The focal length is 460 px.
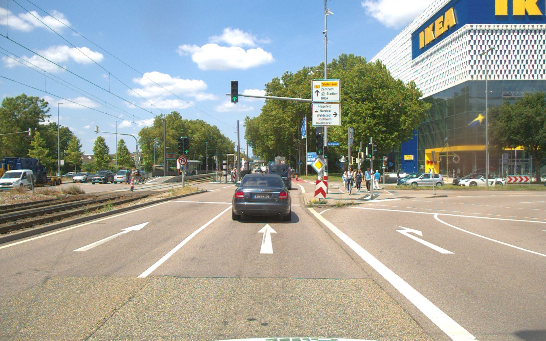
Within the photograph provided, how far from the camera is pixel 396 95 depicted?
64082 millimetres

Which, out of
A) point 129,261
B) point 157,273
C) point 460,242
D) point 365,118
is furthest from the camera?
point 365,118

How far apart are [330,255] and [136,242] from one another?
166 inches

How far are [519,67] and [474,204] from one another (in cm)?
5996

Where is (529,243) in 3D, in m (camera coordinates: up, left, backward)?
(-1.63, -5.70, -10.38)

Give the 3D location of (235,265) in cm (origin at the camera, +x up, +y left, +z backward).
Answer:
(-149, 68, -736)

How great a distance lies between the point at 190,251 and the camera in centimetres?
859

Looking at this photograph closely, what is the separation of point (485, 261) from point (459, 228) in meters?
5.02

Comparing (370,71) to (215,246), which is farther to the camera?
(370,71)

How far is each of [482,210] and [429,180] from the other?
2439 centimetres

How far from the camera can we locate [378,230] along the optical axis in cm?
1196

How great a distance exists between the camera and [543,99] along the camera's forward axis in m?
59.6

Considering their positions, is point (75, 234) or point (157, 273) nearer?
point (157, 273)

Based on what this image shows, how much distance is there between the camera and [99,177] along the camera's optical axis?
5825 centimetres

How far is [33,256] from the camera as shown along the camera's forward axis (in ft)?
26.0

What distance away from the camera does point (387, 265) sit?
293 inches

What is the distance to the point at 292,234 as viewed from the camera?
11184 mm

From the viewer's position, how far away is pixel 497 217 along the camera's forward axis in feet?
56.7

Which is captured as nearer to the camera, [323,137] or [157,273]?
[157,273]

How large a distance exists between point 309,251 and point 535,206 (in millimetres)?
20623

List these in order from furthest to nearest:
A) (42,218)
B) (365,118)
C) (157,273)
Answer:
1. (365,118)
2. (42,218)
3. (157,273)

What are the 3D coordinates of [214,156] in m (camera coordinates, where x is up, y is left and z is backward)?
(1.31, 7.42, -54.18)

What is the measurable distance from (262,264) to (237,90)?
61.2ft
